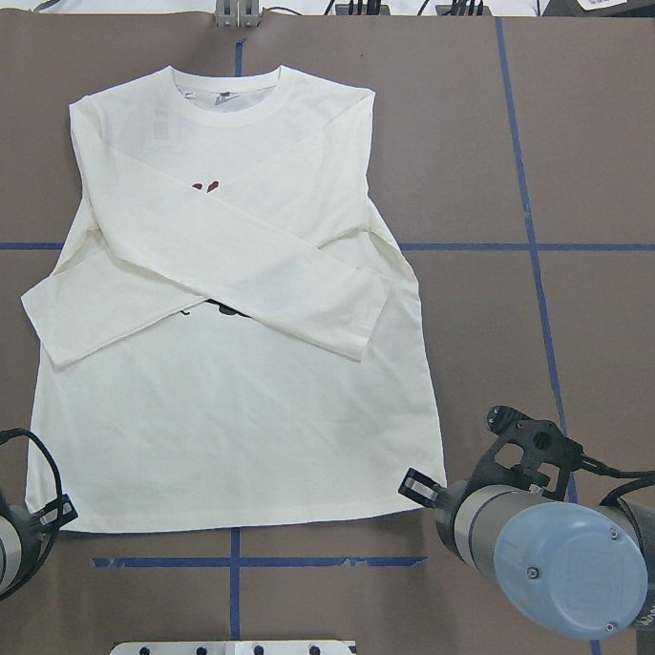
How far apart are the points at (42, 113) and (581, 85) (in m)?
0.799
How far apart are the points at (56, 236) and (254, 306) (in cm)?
28.5
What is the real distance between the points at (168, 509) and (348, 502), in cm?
20.7
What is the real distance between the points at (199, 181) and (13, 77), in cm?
32.6
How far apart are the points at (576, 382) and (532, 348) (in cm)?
6.5
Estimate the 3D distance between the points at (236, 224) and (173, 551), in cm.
42.4
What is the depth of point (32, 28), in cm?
102.2
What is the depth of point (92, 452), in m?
0.798
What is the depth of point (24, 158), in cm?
93.9
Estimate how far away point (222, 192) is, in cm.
92.5
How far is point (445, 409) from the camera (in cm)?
81.5
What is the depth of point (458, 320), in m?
0.862
